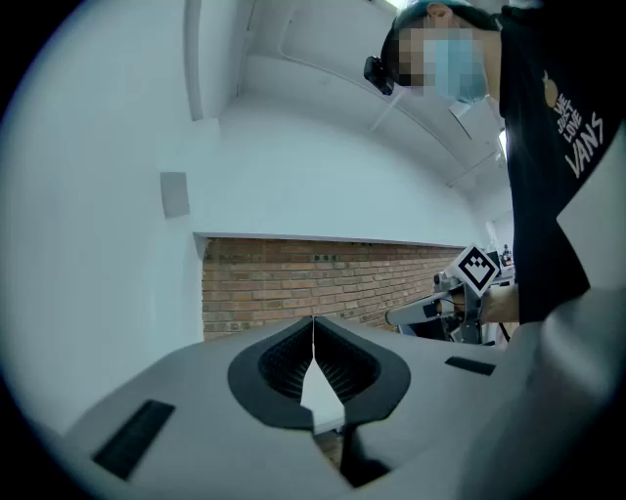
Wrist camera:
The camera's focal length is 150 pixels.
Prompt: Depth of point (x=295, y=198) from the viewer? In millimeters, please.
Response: about 947 mm

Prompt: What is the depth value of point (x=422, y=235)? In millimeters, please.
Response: about 1383 mm

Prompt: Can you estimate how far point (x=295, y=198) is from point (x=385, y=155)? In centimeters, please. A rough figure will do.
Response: about 150 cm

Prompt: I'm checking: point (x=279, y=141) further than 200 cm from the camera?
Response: nope

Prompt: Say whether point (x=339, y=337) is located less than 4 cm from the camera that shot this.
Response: nope

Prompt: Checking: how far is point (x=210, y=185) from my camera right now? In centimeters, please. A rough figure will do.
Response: about 76 cm

